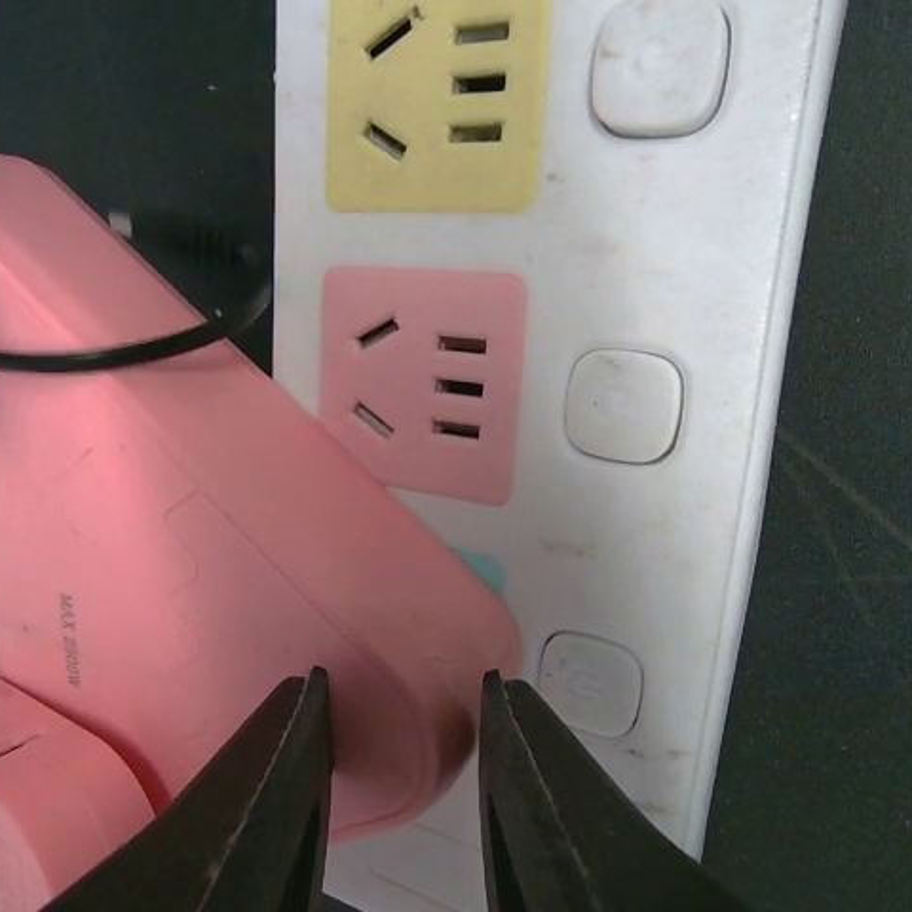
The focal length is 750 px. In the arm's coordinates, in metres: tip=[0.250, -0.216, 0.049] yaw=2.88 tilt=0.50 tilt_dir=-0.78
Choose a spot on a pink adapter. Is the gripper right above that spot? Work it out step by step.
Pink adapter: pixel (137, 546)
Spot straight below the gripper: (407, 718)
Gap right in the image ≈ -0.036 m
Gap up in the image ≈ 0.021 m
Image right, in the arm's axes = (cos(yaw), sin(yaw)) = (cos(2.88), sin(2.88)) = (-0.966, 0.259)
Image up, in the arm's axes = (-sin(yaw), cos(yaw)) = (-0.259, -0.966)
Move = gap right × image right + gap up × image up = -0.036 × (-0.966, 0.259) + 0.021 × (-0.259, -0.966) = (0.029, -0.030) m
New position = tip + move = (0.250, -0.216) + (0.029, -0.030) = (0.279, -0.246) m
Distance to move = √(0.029² + (-0.030)²) = 0.042 m
Lined up (within 0.02 m)? 0.042 ≥ 0.02, so no
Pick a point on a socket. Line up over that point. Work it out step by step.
Socket: pixel (420, 147)
Spot straight below the gripper: (407, 718)
Gap right in the image ≈ -0.006 m
Gap up in the image ≈ 0.072 m
Image right, in the arm's axes = (cos(yaw), sin(yaw)) = (cos(2.88), sin(2.88)) = (-0.966, 0.259)
Image up, in the arm's axes = (-sin(yaw), cos(yaw)) = (-0.259, -0.966)
Move = gap right × image right + gap up × image up = -0.006 × (-0.966, 0.259) + 0.072 × (-0.259, -0.966) = (-0.013, -0.071) m
New position = tip + move = (0.250, -0.216) + (-0.013, -0.071) = (0.237, -0.287) m
Distance to move = √((-0.013)² + (-0.071)²) = 0.072 m
Lined up to begin with (within 0.02 m)? 0.072 ≥ 0.02, so no
